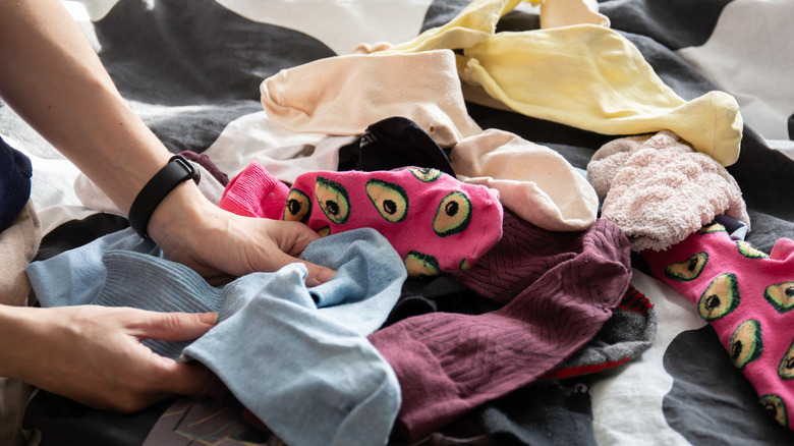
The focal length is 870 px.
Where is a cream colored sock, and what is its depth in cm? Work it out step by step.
Pixel: (600, 88)
Opposite edges: (467, 49), (740, 130)
Span in the image = √((740 − 467)² + (130 − 49)²) = 285 px
True span ≈ 27.6 cm
Distance from the camera = focal length × true span ÷ span in the image = 870 × 27.6 ÷ 285 = 84.3 cm
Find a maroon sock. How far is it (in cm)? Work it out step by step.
Pixel: (514, 332)
Opposite edges: (398, 415), (624, 236)
Span in the image = √((624 − 398)² + (415 − 236)²) = 288 px
True span ≈ 19.8 cm
Distance from the camera = focal length × true span ÷ span in the image = 870 × 19.8 ÷ 288 = 59.8 cm
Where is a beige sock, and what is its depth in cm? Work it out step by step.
Pixel: (372, 95)
Opposite edges: (262, 95), (461, 95)
Span in the image = 461 − 262 = 199 px
True span ≈ 18.7 cm
Distance from the camera = focal length × true span ÷ span in the image = 870 × 18.7 ÷ 199 = 81.8 cm
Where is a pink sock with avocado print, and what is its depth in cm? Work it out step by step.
Pixel: (403, 213)
Opposite edges: (289, 190), (501, 231)
Span in the image = √((501 − 289)² + (231 − 190)²) = 216 px
True span ≈ 16.5 cm
Distance from the camera = focal length × true span ÷ span in the image = 870 × 16.5 ÷ 216 = 66.5 cm
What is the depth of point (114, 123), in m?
0.698
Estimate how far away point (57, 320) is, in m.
0.588
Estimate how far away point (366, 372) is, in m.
0.534
